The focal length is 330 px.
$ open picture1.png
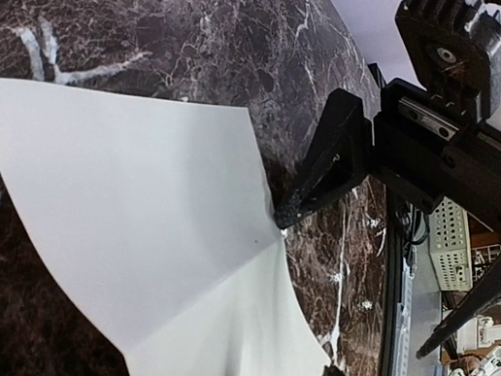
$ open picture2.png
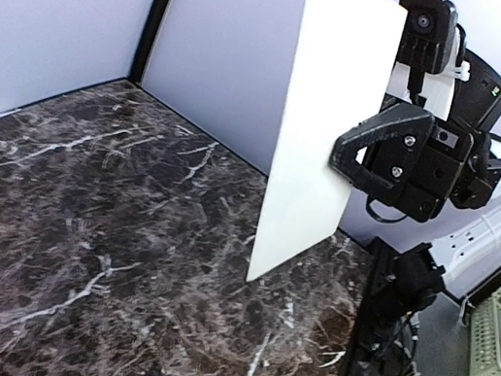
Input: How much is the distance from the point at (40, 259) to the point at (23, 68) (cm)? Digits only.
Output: 39.2
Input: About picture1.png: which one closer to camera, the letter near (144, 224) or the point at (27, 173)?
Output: point at (27, 173)
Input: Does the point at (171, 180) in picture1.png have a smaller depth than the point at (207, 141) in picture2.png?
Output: yes
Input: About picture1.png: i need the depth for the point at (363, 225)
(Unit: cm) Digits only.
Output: 29.3
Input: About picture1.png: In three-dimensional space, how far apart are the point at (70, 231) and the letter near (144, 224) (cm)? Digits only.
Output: 2.8
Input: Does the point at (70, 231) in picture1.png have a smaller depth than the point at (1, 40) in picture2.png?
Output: yes
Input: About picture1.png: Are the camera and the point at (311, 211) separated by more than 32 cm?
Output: no
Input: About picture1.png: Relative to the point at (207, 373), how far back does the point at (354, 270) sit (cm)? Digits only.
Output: 14.1
